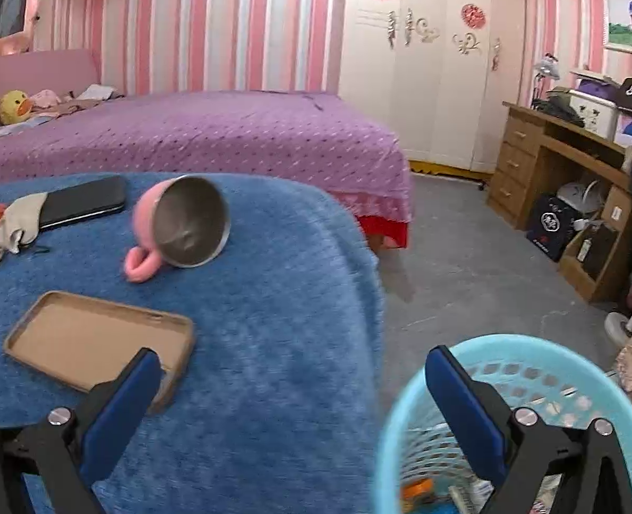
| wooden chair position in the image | Wooden chair not found |
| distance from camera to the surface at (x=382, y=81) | 81.5 in |
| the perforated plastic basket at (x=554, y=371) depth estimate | 8.7 in |
